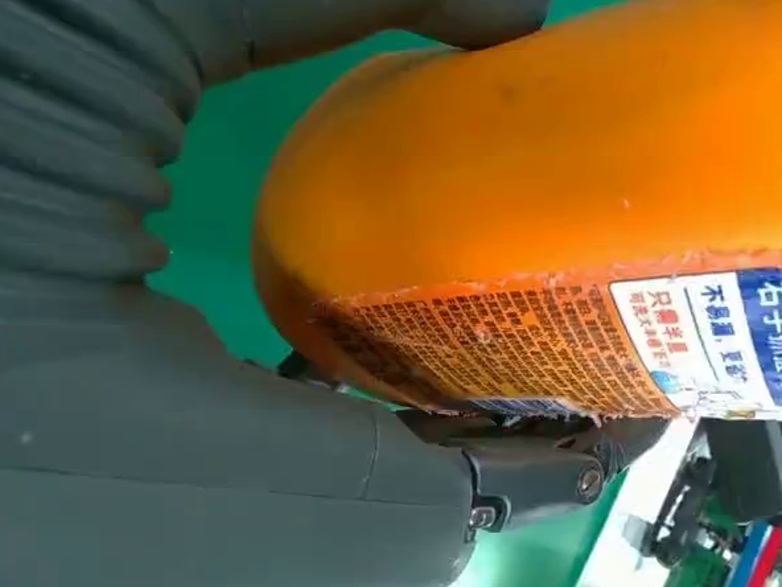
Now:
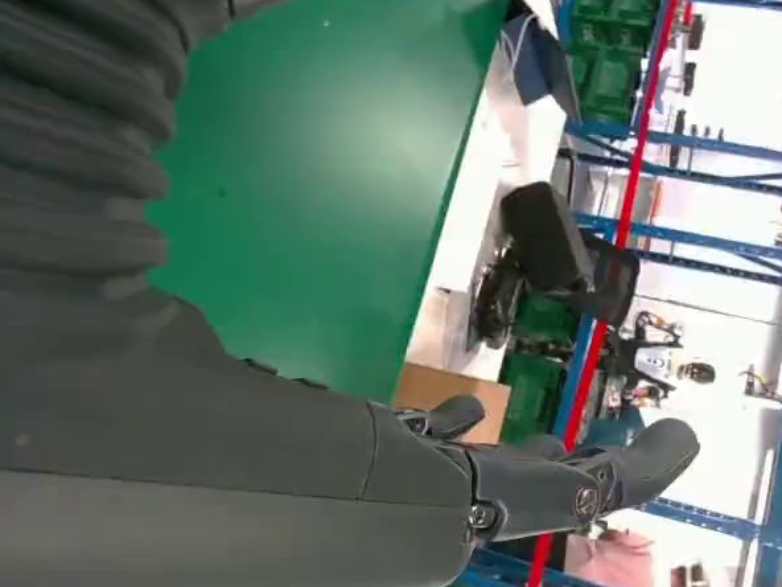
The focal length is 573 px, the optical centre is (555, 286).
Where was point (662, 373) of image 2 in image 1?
out of view
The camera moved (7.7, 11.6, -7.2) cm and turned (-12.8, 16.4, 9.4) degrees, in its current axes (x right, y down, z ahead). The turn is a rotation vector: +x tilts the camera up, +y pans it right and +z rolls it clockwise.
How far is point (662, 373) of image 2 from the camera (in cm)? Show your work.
In image 1: out of view, so can't triangulate
Estimated depth: about 411.8 cm
